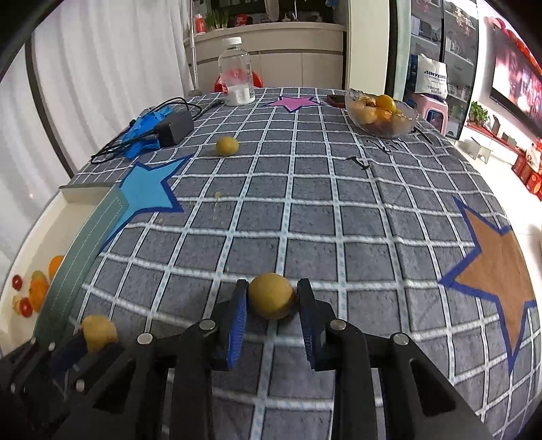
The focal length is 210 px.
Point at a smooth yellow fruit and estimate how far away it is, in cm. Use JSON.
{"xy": [271, 295], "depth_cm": 10.5}
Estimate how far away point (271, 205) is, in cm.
18.2
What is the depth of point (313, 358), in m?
0.069
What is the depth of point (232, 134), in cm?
28.7
